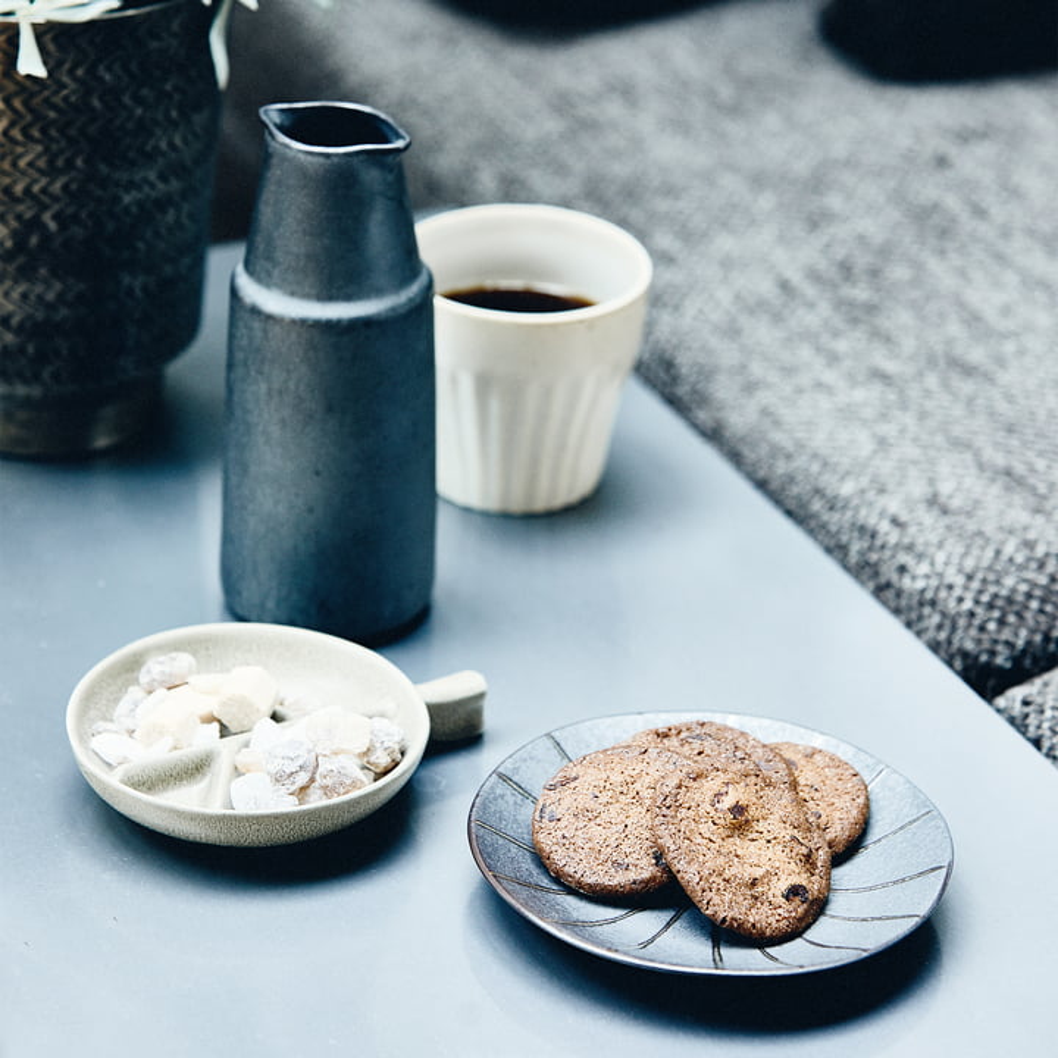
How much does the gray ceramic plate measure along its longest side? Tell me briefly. It's about 15.3 cm long.
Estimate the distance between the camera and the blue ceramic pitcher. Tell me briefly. Looks like 84.3 cm.
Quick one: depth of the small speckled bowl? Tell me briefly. It's 81.1 cm away.
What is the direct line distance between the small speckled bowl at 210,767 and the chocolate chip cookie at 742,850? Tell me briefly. They're about 18.9 cm apart.
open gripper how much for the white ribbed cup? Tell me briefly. Somewhere near 8.2 cm.
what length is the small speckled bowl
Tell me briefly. I make the small speckled bowl about 14.5 cm.
